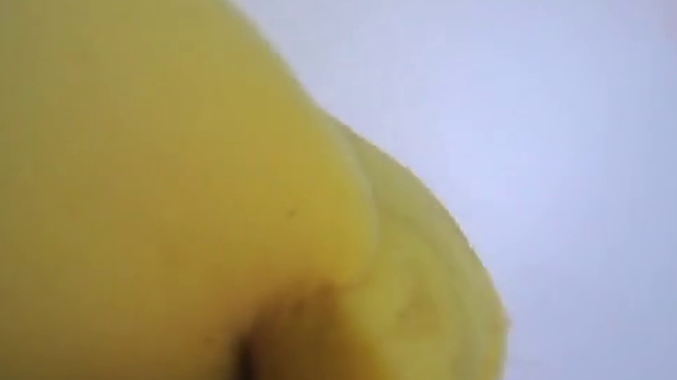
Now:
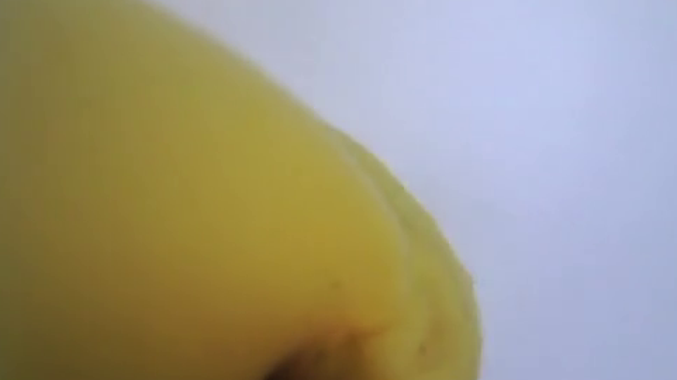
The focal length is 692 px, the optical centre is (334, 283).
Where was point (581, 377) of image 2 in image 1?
out of view
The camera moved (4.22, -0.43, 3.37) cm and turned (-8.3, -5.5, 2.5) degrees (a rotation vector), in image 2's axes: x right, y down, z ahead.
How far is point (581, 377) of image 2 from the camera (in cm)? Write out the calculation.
Match in image 1: out of view, so can't triangulate
Depth by eye ≈ 14.8 cm
